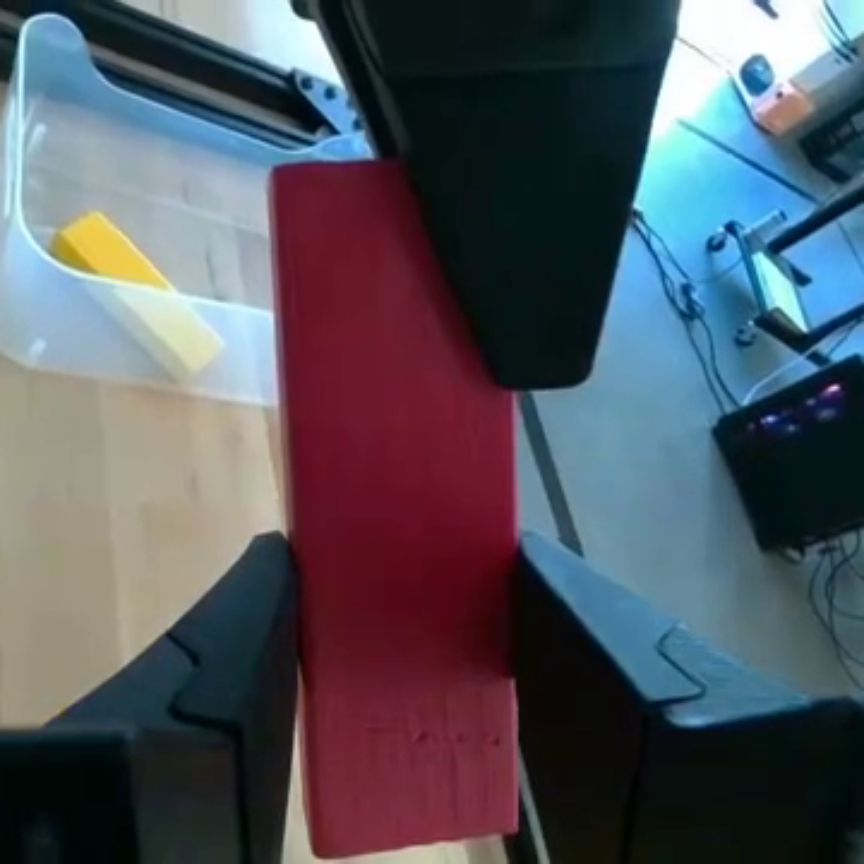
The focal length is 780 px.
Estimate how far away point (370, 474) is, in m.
0.093
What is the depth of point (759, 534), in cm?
253.8
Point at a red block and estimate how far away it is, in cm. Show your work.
Pixel: (399, 416)
Edge pixels: (288, 512), (515, 499)
Apparent size = sqrt((515 - 288)^2 + (512 - 499)^2) = 227 px
Actual size ≈ 2.8 cm
Depth = focal length * actual size / apparent size = 780 * 2.8 / 227 = 9.6 cm
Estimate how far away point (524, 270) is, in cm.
8.8
